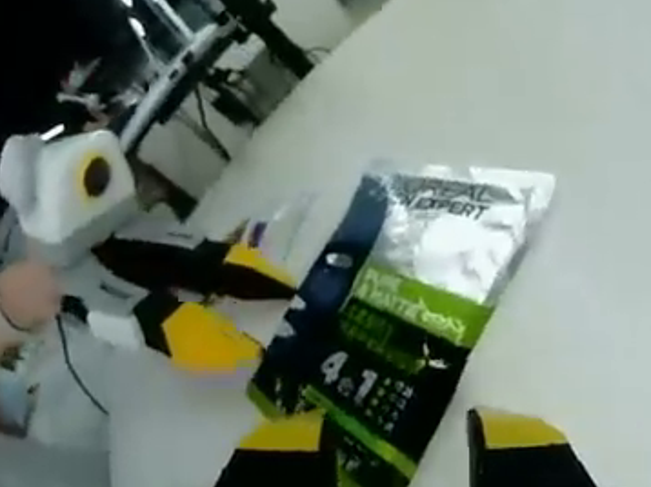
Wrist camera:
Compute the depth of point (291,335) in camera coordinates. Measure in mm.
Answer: 207 millimeters.
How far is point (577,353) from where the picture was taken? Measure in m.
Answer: 0.102 meters.
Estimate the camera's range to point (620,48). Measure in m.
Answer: 0.146 meters.
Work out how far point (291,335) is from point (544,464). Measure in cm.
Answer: 15.5 centimeters.
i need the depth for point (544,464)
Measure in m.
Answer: 0.067 meters.
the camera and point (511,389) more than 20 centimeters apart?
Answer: No.
